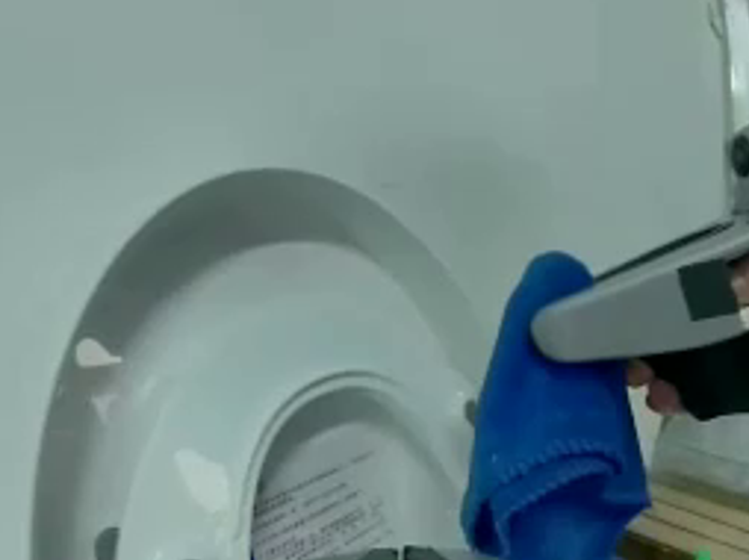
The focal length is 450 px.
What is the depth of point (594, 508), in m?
0.177
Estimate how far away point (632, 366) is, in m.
0.191
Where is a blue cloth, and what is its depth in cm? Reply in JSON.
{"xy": [558, 476], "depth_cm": 16.1}
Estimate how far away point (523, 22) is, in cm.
53.4
